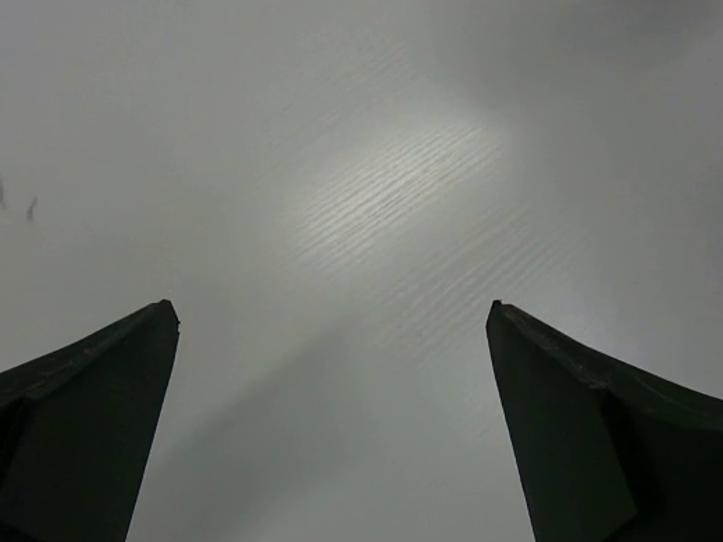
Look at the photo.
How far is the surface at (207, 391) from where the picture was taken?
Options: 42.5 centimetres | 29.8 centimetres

29.8 centimetres

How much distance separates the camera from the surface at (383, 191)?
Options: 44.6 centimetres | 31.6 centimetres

31.6 centimetres

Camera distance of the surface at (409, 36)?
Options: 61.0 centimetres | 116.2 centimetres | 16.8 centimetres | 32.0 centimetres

32.0 centimetres

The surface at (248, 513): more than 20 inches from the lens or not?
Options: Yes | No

No

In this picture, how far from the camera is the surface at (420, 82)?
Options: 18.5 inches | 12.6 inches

12.6 inches

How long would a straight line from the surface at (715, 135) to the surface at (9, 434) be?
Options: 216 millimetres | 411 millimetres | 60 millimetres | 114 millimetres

411 millimetres

